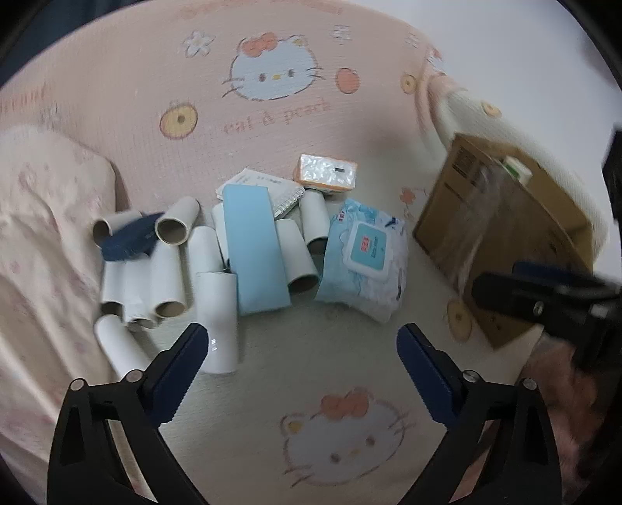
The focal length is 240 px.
Depth of the surface at (252, 213) from the viewer (millimeters)? Just the number. 279
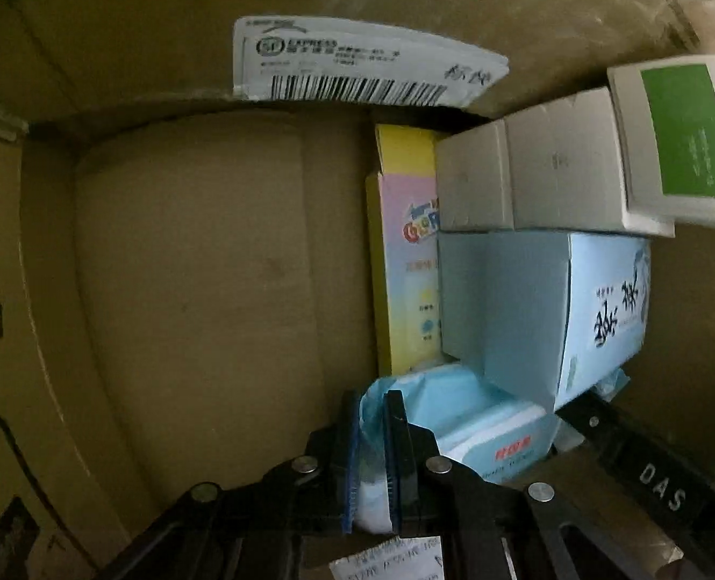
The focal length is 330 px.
Depth of the surface at (264, 236) from the viewer (millimeters)? Just the number. 171
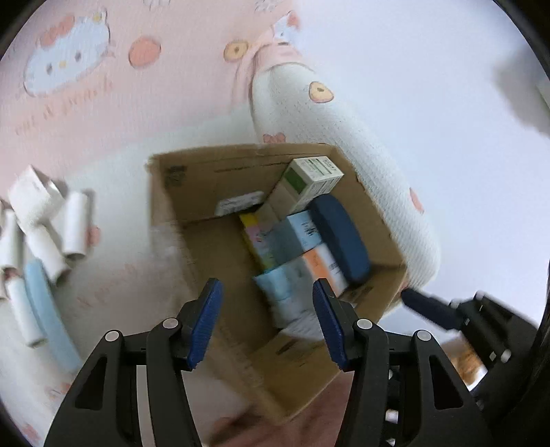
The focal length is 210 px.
Depth of the surface at (137, 111) from the viewer (millimeters)? Just the number. 319
